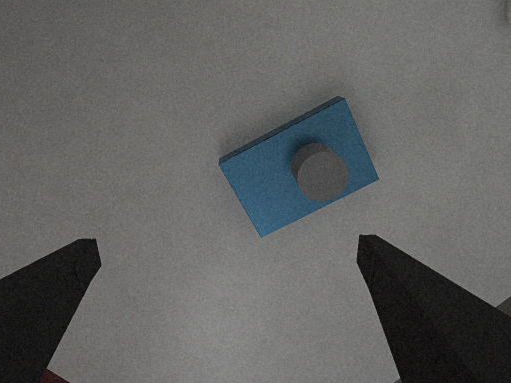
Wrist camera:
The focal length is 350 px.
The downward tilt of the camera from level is 70°.
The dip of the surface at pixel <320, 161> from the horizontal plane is 0°.
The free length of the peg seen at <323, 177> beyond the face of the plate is 3.0 cm.
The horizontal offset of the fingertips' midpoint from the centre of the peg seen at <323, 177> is 6.5 cm.
